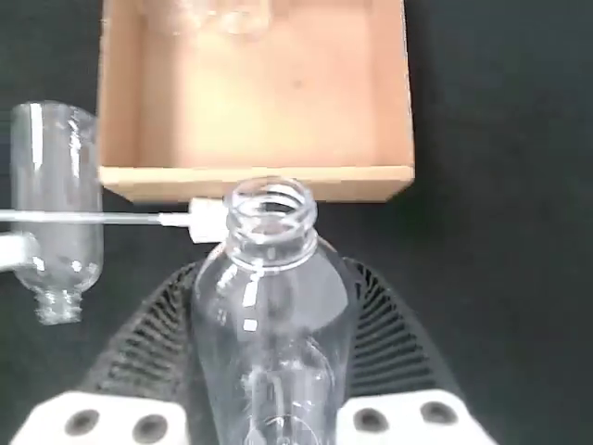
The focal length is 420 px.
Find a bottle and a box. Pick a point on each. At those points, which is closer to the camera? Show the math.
Bottle: at (262, 326), depth ≈ 10.1 cm
Box: at (208, 108), depth ≈ 26.6 cm
Comparison: 10.1 < 26.6
Closer to the camera: bottle
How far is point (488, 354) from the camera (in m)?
0.251
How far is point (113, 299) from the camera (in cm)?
24.1
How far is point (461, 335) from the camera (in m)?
0.253
